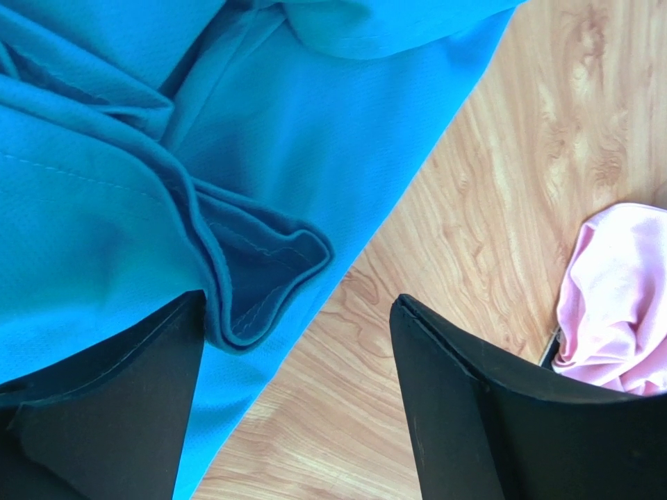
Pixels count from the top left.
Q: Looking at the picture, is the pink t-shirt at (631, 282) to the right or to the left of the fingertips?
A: Right
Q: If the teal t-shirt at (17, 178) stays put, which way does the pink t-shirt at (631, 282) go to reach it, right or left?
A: Left
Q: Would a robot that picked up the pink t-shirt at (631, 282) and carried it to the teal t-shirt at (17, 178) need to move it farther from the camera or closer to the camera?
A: Closer
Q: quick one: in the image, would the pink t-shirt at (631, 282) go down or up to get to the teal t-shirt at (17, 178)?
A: Up
